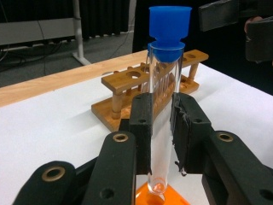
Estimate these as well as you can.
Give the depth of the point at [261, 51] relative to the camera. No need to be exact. 11 cm
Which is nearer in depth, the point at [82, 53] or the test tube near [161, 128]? the test tube near [161, 128]
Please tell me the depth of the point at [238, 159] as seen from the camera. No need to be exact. 6 cm
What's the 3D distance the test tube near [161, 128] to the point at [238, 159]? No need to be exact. 4 cm
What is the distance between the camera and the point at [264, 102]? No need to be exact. 42 cm
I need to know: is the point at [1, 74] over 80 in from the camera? no
